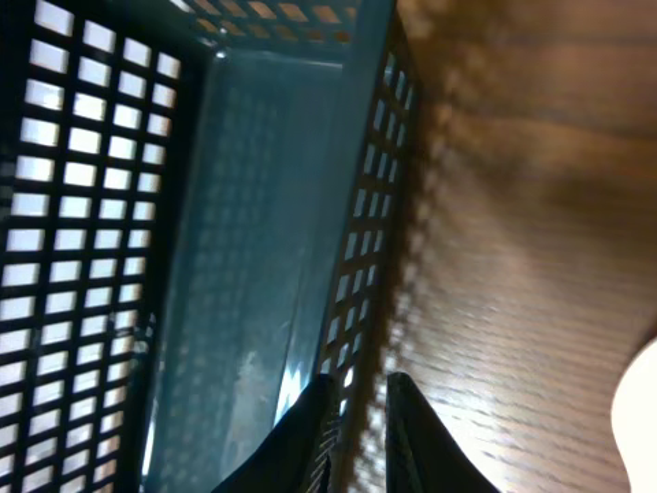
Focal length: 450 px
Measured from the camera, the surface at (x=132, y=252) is 7.6in away.
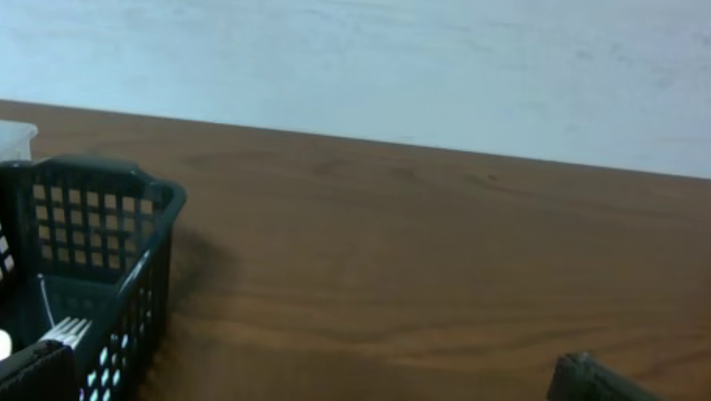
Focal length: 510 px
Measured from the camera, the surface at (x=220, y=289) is 13.9in away.
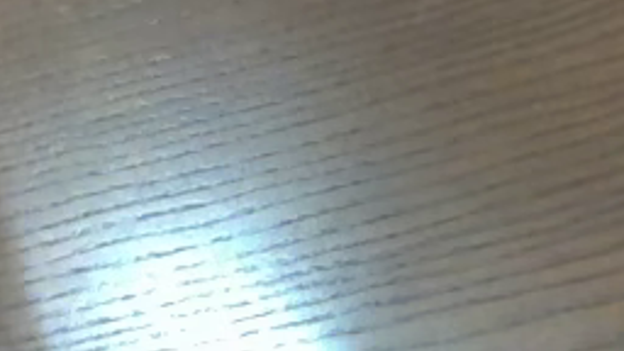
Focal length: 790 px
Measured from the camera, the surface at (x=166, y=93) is 8.5in away.
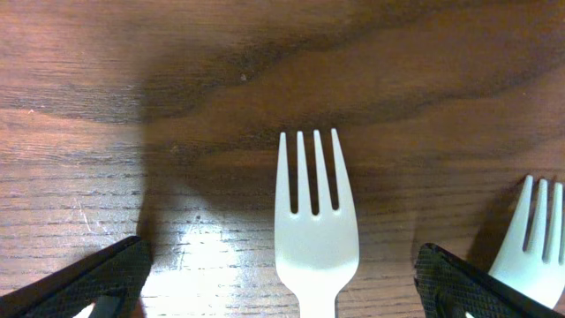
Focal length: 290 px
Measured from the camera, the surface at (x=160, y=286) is 4.0in away.
